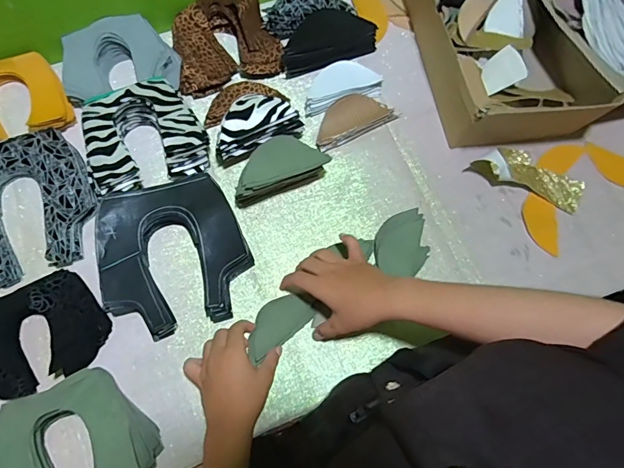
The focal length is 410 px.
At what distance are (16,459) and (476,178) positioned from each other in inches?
26.02

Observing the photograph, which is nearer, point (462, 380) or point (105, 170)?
point (462, 380)

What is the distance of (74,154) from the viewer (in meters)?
0.53

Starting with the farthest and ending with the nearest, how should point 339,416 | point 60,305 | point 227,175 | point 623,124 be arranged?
point 623,124, point 227,175, point 60,305, point 339,416

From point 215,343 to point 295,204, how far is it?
0.21m

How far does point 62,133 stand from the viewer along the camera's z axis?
0.55m

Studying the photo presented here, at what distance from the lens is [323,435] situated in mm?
394

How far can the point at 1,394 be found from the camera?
0.45 metres

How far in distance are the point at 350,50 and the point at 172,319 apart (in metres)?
0.46

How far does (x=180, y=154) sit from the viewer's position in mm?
532

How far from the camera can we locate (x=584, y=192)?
60.4 centimetres

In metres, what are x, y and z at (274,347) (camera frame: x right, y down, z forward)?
(-0.048, 0.141, 0.513)

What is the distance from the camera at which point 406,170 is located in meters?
0.60

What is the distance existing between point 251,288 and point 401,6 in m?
0.50

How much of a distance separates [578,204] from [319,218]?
0.36 meters

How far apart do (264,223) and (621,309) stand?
0.39 m

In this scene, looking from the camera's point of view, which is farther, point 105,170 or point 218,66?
point 218,66

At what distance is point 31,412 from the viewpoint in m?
0.43

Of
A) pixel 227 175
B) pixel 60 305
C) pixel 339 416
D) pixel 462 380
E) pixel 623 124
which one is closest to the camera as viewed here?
pixel 462 380

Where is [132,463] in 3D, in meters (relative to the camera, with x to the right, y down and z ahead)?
(-0.192, 0.244, 0.428)

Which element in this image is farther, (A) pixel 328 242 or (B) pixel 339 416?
(A) pixel 328 242

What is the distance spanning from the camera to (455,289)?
0.42 metres

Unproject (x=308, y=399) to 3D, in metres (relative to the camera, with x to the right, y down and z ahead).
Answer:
(-0.007, 0.201, 0.504)
